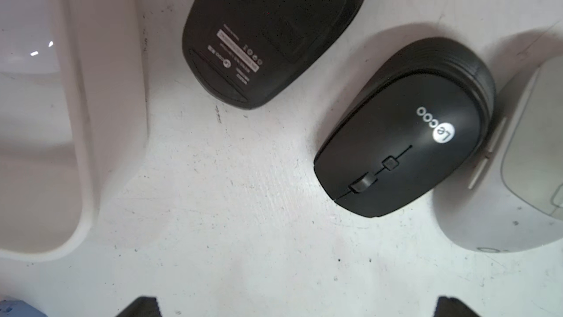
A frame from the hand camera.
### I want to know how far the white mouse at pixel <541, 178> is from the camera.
12.9 cm

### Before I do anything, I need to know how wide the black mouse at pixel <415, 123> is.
5.8 cm

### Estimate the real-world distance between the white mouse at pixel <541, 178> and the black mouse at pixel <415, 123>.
5.8 cm

